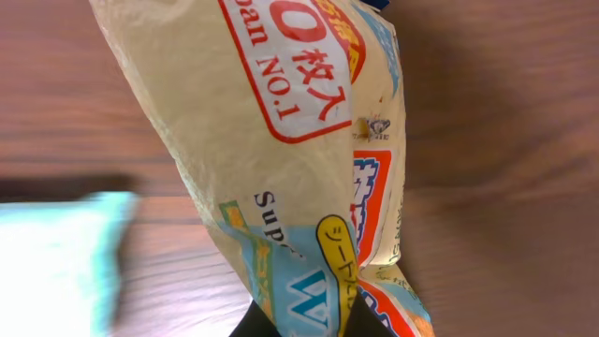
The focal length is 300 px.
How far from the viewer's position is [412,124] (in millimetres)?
191

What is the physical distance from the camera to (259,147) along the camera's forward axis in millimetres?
71

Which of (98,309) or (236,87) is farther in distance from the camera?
(98,309)

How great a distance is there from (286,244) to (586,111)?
24.8 centimetres

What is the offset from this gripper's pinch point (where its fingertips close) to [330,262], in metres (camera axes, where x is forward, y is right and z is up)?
(-0.028, 0.008, 0.014)

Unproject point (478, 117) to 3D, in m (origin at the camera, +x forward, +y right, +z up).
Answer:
(0.196, 0.118, 0.032)

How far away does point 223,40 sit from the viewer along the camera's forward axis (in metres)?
0.073

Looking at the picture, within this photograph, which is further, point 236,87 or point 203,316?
point 203,316

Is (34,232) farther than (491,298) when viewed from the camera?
No

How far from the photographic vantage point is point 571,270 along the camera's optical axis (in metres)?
0.201

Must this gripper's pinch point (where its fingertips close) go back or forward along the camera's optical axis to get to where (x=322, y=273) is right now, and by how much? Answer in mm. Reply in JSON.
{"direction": "back", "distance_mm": 28}

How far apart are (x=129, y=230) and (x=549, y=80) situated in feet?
0.932

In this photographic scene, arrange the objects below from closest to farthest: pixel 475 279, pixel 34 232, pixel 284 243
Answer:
pixel 284 243, pixel 34 232, pixel 475 279

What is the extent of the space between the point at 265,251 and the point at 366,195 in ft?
0.165

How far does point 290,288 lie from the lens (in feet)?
0.214

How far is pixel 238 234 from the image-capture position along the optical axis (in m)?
0.075

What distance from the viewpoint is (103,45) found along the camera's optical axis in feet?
0.566

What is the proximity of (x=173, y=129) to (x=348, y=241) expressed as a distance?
5.2 centimetres

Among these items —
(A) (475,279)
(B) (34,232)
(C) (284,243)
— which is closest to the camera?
(C) (284,243)

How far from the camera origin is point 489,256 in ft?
0.639

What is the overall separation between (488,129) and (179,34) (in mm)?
196

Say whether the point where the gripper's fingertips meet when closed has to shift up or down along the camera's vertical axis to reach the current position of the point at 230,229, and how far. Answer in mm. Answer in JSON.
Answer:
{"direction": "up", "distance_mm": 19}

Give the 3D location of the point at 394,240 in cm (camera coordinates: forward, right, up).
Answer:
(14.2, 4.6, -3.4)

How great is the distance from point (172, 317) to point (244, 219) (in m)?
0.138

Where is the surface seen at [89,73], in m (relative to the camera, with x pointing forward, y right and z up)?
(0.171, -0.118, 0.053)

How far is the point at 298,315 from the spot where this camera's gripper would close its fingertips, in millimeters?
36

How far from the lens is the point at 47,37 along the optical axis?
0.556 feet
